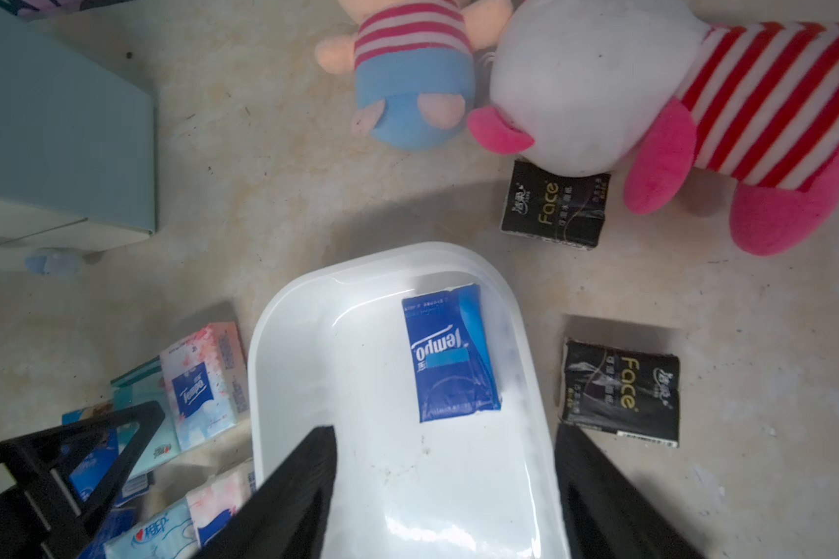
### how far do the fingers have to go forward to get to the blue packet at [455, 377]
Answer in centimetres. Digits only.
8.7

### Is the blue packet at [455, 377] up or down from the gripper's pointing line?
down

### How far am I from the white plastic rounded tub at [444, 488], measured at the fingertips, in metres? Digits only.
0.161

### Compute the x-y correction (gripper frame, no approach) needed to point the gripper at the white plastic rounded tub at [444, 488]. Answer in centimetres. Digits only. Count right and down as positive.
+0.8, +14.2

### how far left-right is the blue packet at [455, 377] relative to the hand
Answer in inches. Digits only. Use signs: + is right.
+0.5

